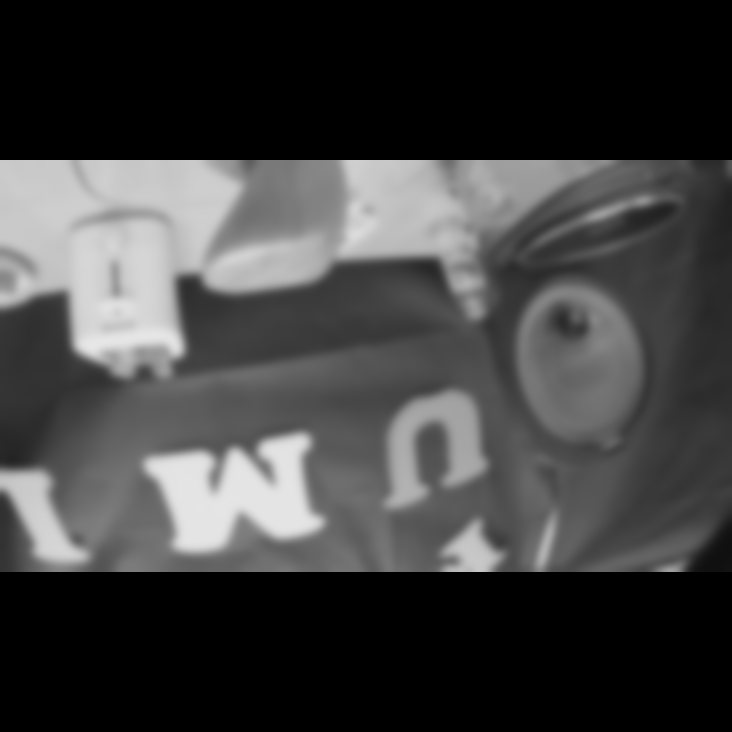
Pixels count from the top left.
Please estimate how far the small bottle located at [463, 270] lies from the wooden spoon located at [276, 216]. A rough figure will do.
53 cm
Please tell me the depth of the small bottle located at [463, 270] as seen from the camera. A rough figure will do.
54 cm
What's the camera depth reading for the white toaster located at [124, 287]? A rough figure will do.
29 cm
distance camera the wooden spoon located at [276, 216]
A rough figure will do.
7 cm
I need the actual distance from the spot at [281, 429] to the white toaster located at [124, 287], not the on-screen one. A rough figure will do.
49 cm
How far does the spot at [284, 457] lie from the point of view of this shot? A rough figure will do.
71 cm
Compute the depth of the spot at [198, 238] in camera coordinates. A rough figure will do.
42 cm
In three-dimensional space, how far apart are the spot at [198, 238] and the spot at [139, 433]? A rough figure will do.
46 cm
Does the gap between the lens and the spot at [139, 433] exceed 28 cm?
yep
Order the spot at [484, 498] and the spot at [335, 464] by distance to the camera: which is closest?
the spot at [335, 464]
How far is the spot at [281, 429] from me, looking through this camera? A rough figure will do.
71 cm
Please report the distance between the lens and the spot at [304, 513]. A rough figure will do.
73 cm
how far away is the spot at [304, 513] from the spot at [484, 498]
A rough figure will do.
51 cm
